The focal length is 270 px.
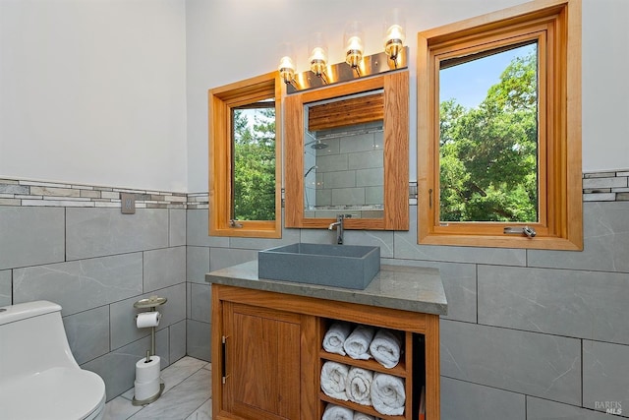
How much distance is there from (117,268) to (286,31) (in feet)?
6.03

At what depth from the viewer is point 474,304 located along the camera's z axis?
1.33m

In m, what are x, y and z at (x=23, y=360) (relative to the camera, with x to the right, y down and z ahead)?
(-1.26, 0.65, 1.16)

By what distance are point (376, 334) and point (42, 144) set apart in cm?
182

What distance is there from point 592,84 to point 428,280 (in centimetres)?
109

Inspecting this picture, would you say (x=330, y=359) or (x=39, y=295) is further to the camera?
(x=39, y=295)

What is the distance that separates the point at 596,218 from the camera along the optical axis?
45.2 inches

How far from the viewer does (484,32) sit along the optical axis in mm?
1358

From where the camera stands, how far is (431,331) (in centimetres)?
94

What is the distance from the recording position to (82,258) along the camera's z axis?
1494mm

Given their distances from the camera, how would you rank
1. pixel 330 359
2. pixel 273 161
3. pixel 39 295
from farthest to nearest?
pixel 273 161
pixel 39 295
pixel 330 359

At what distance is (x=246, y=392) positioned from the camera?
1296 millimetres

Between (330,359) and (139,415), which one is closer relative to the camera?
(330,359)

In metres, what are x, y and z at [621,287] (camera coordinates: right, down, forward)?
(1.27, 0.32, 1.11)

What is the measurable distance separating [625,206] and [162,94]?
2632mm

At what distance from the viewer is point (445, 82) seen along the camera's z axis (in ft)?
4.86

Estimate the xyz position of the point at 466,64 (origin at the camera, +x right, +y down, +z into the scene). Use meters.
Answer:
(0.81, -0.78, 1.44)

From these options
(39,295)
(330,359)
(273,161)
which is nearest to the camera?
(330,359)

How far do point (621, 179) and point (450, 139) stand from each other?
0.68m

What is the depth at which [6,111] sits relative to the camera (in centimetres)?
122

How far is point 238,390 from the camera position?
4.32 feet

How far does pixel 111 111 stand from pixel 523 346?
8.30ft

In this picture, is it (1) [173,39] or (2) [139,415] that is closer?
(2) [139,415]
